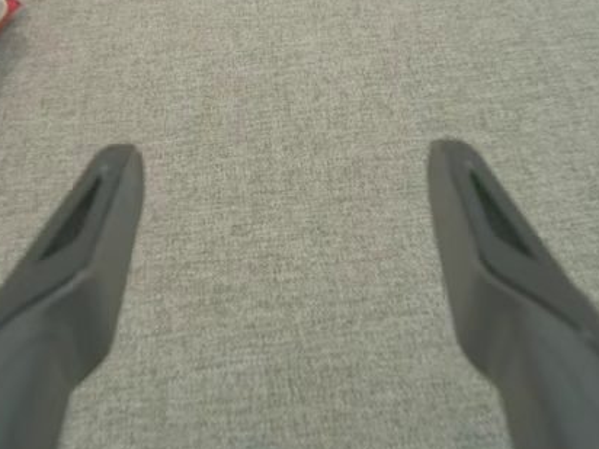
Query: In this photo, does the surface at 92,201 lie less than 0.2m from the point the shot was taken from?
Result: yes
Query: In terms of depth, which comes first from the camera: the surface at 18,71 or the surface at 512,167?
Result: the surface at 512,167
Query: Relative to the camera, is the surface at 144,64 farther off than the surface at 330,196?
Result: yes
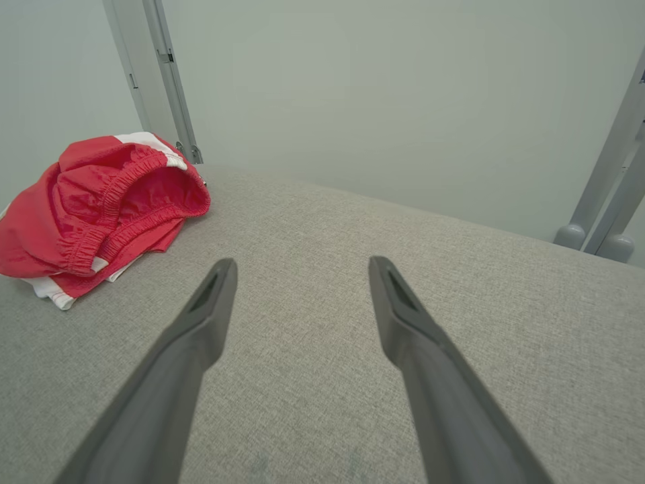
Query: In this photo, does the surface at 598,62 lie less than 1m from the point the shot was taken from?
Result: yes
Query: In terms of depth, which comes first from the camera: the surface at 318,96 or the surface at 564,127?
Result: the surface at 564,127
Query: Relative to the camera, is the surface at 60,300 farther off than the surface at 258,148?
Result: no
